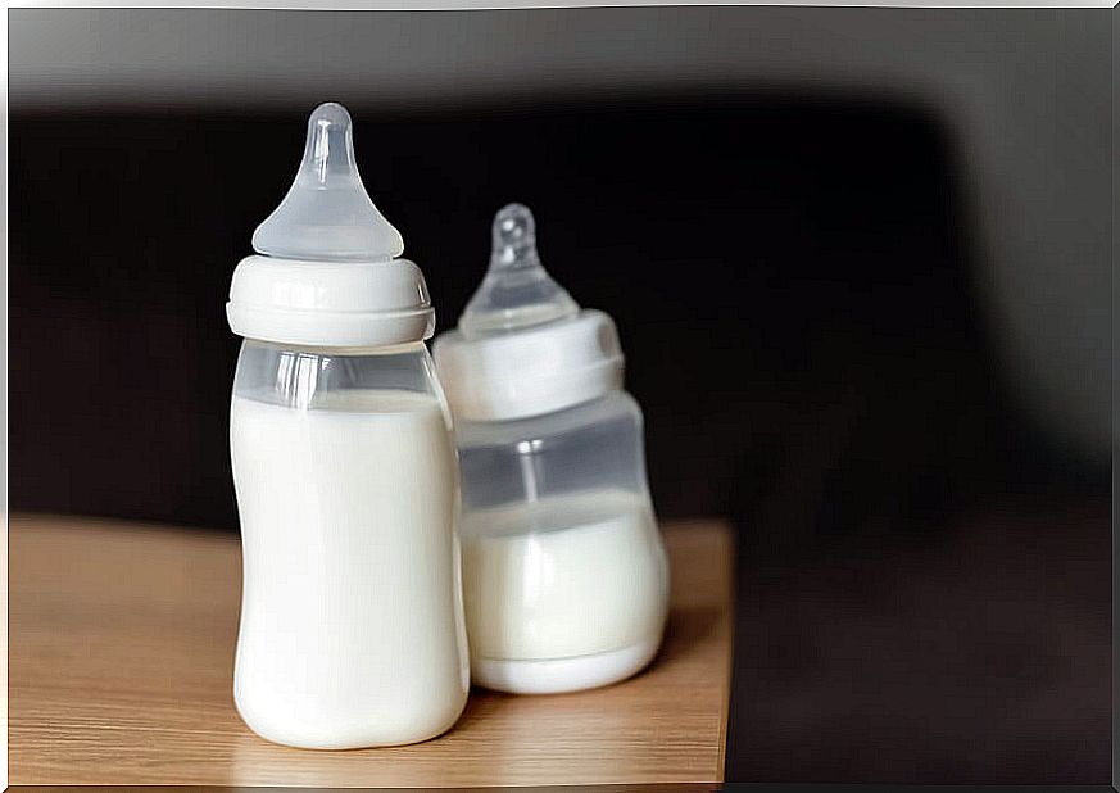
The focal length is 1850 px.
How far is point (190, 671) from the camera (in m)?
0.610
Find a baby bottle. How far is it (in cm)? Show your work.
Position in the image: (344, 474)
Edge pixels: (318, 109), (359, 746)
Size in pixels = √((359 - 318)² + (746 - 109)²) = 638 px
Real size ≈ 18.3 cm
Distance from the camera = focal length · real size / size in pixels = 1850 · 18.3 / 638 = 53.1 cm
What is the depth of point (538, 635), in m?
0.582
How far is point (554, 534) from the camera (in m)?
0.591
